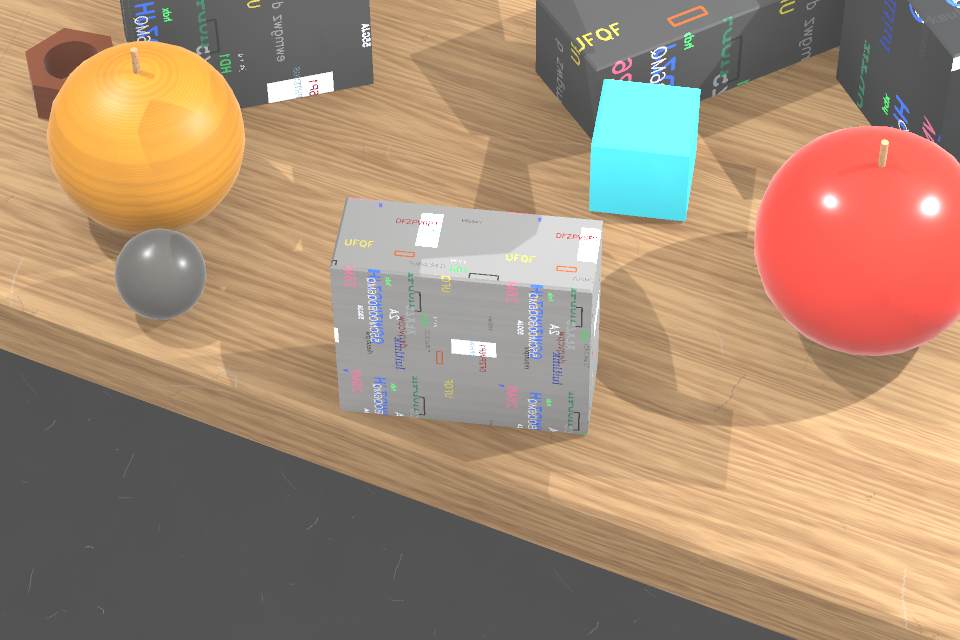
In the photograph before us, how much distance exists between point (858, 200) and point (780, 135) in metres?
0.124

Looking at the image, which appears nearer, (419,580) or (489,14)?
(489,14)

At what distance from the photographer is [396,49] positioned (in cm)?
102.5

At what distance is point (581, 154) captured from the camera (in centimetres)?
98.7

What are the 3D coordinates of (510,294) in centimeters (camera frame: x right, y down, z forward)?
(1.0, -0.8, 85.1)

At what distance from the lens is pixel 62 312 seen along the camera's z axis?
937 millimetres

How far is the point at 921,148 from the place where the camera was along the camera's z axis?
88.9cm

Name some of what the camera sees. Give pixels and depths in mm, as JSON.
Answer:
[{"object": "ball", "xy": [160, 274], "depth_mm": 912}, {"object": "cube", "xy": [644, 149], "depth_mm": 940}]

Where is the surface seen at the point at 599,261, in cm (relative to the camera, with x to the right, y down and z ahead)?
(3.8, -1.9, 86.9)

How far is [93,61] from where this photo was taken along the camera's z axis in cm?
93.6

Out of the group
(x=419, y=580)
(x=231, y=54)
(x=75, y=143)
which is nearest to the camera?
(x=75, y=143)

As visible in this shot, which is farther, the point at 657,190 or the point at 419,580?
the point at 419,580

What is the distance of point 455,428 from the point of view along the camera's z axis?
2.956 feet

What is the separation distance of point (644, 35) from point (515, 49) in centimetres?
6.8

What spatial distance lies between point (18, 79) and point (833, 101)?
0.305 metres

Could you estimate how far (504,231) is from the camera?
86.2 cm

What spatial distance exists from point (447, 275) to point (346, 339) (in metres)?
0.048

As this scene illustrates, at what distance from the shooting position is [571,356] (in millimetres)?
869
